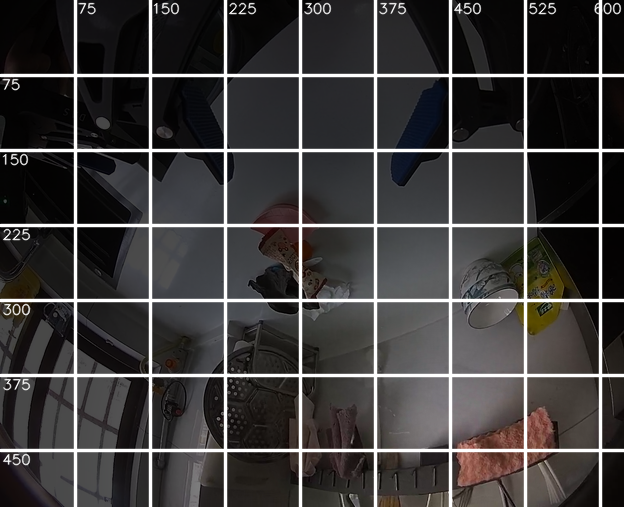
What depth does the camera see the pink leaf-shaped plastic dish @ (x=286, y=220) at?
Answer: 0.358 metres
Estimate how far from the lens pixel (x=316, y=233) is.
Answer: 0.375 metres
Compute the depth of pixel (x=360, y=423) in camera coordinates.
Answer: 0.444 metres
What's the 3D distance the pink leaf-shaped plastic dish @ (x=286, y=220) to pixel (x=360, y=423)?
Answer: 0.492 metres
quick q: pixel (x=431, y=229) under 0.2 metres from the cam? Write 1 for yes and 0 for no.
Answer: 0
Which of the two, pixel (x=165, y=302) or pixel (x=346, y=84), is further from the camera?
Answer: Pixel (x=165, y=302)
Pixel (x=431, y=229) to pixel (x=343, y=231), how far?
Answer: 0.146 metres
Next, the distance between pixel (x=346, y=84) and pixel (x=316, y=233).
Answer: 0.224 metres
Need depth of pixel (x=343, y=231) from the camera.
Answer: 0.371 metres
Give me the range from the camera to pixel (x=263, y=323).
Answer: 0.589 metres
